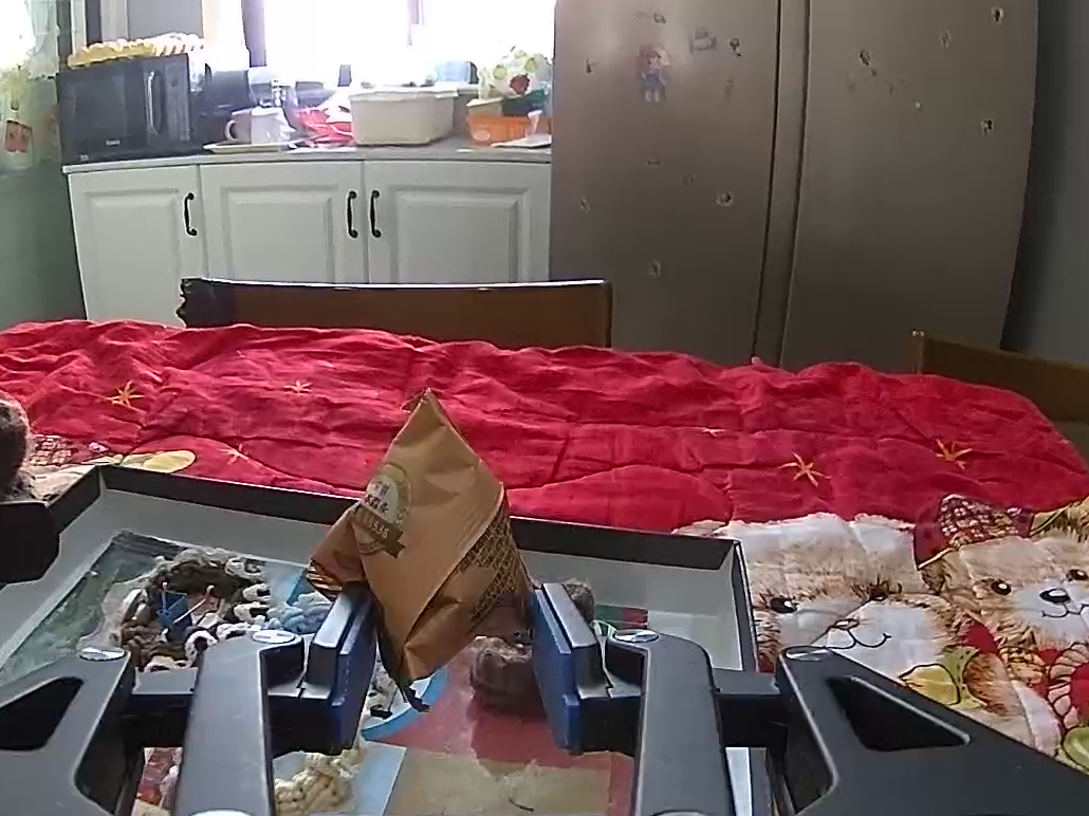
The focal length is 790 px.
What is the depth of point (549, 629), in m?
0.115
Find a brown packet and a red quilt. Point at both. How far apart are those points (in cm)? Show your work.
Brown packet: at (428, 539), depth ≈ 13.1 cm
Red quilt: at (622, 439), depth ≈ 48.9 cm
Gap across the image ≈ 10.9 cm
Depth gap = 48.9 - 13.1 = 35.8 cm
Distance = √(gap across the image² + depth gap²) = √(10.9² + 35.8²) = 37.4 cm
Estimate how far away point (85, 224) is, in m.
2.001
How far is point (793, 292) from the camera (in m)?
1.324
